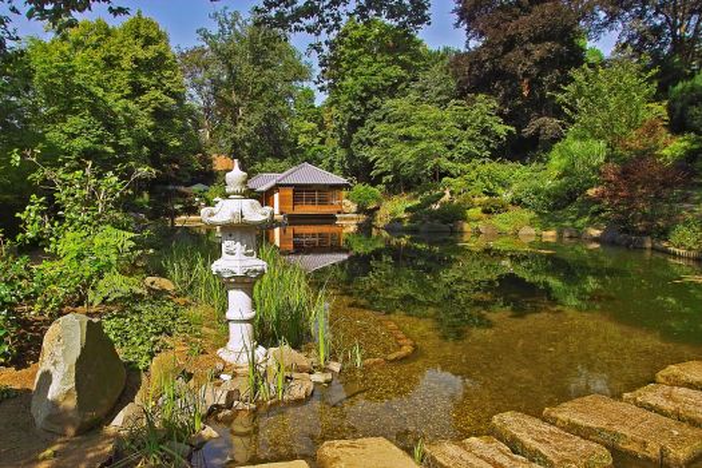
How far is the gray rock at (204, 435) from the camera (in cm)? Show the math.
Opposite edges: (190, 444), (216, 430)
Physical size ≈ 21.5 cm
Size in pixels = √((216 - 190)² + (444 - 430)²) = 30 px
Focal length ≈ 500 px
Depth = focal length · physical size / size in pixels = 500 · 21.5 / 30 = 358.3 cm
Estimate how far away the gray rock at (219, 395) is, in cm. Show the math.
Opposite edges: (198, 395), (239, 395)
Physical size ≈ 34.2 cm
Size in pixels = 239 - 198 = 41 px
Depth = focal length · physical size / size in pixels = 500 · 34.2 / 41 = 417.1 cm
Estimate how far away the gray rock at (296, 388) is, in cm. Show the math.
Opposite edges: (285, 390), (313, 390)
Physical size ≈ 25.4 cm
Size in pixels = 313 - 285 = 28 px
Depth = focal length · physical size / size in pixels = 500 · 25.4 / 28 = 453.6 cm
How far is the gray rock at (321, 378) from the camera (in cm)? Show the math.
Opposite edges: (309, 376), (332, 378)
Physical size ≈ 22.4 cm
Size in pixels = √((332 - 309)² + (378 - 376)²) = 23 px
Depth = focal length · physical size / size in pixels = 500 · 22.4 / 23 = 487.0 cm
